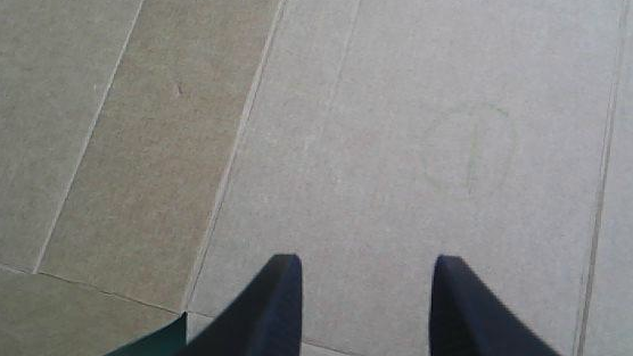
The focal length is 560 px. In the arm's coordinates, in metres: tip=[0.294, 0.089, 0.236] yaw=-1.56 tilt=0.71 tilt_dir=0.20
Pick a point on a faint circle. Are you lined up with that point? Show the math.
Faint circle: pixel (469, 150)
Where the gripper would land if lowered vertically: (410, 323)
Gap right in the picture: about 0.032 m
Gap up in the picture: about 0.086 m
Picture right, in the arm's axes = (cos(yaw), sin(yaw)) = (cos(-1.56), sin(-1.56)) = (0.011, -1.000)
Picture up, in the arm's axes = (-sin(yaw), cos(yaw)) = (1.000, 0.011)
Move = gap right * picture right + gap up * picture up = 0.032 * (0.011, -1.000) + 0.086 * (1.000, 0.011) = (0.086, -0.031) m
Target = tip + move = (0.294, 0.089) + (0.086, -0.031) = (0.380, 0.058) m
Distance to move = sqrt(0.086^2 + (-0.031)^2) = 0.091 m
Lined up (within 0.02 m)? 0.091 >= 0.02, so no
